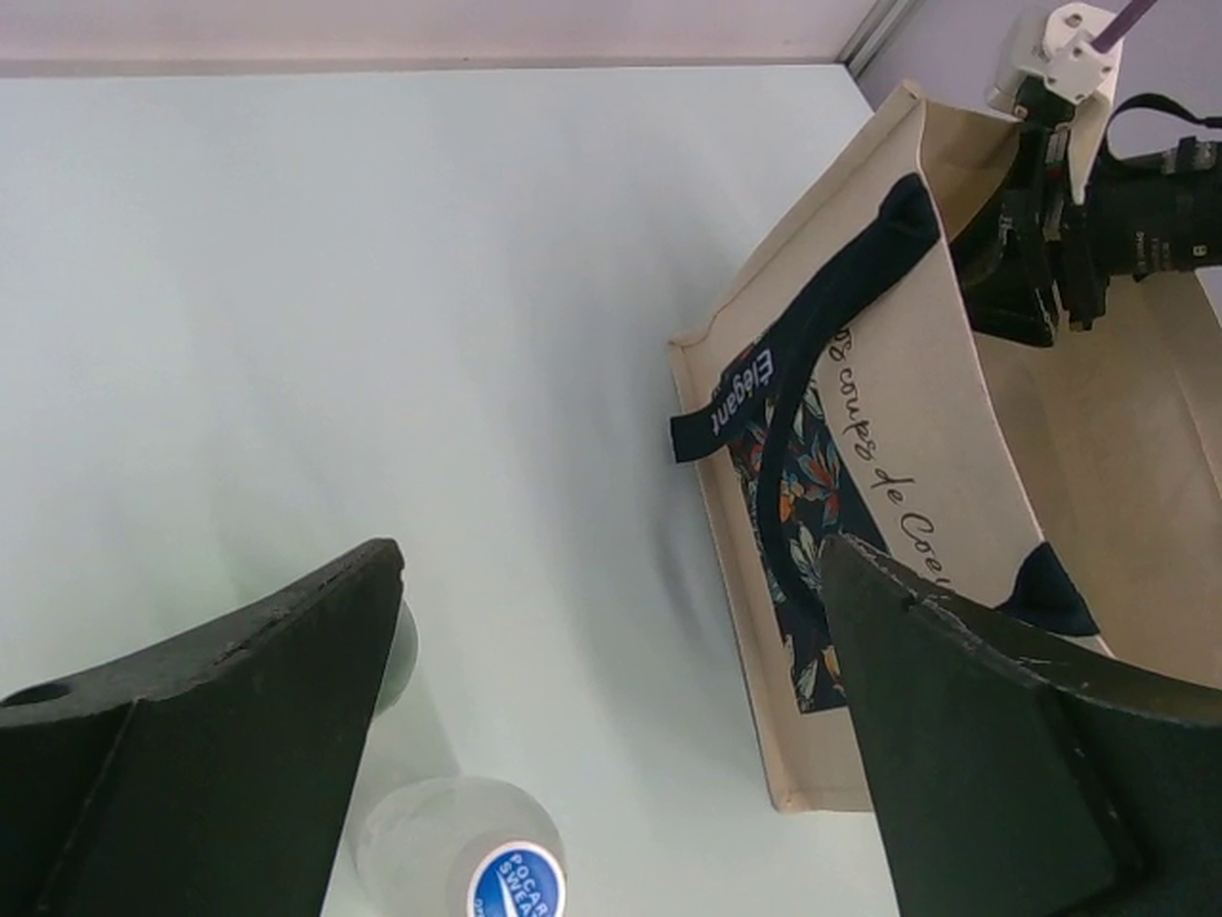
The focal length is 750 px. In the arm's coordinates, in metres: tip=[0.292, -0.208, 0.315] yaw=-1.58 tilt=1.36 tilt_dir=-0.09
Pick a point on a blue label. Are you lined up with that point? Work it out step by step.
Blue label: pixel (520, 883)
Where the gripper would land, going straight down: (417, 730)
Gap right in the picture ≈ 0.011 m
Gap up in the picture ≈ -0.063 m
Picture right, in the arm's axes = (cos(yaw), sin(yaw)) = (cos(-1.58), sin(-1.58)) = (-0.009, -1.000)
Picture up, in the arm's axes = (-sin(yaw), cos(yaw)) = (1.000, -0.009)
Move = gap right × picture right + gap up × picture up = 0.011 × (-0.009, -1.000) + (-0.063) × (1.000, -0.009) = (-0.063, -0.010) m
Goal = tip + move = (0.292, -0.208) + (-0.063, -0.010) = (0.229, -0.218) m
Distance to move = √((-0.063)² + (-0.010)²) = 0.064 m
Lined up (within 0.02 m)? 0.064 ≥ 0.02, so no
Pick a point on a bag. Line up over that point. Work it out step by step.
Bag: pixel (1083, 457)
Where the gripper would land, going straight down: (417, 730)
Gap right in the picture ≈ 0.349 m
Gap up in the picture ≈ 0.146 m
Picture right, in the arm's axes = (cos(yaw), sin(yaw)) = (cos(-1.58), sin(-1.58)) = (-0.009, -1.000)
Picture up, in the arm's axes = (-sin(yaw), cos(yaw)) = (1.000, -0.009)
Move = gap right × picture right + gap up × picture up = 0.349 × (-0.009, -1.000) + 0.146 × (1.000, -0.009) = (0.143, -0.350) m
Goal = tip + move = (0.292, -0.208) + (0.143, -0.350) = (0.435, -0.558) m
Distance to move = √(0.143² + (-0.350)²) = 0.378 m
Lined up already (within 0.02 m)? 0.378 ≥ 0.02, so no
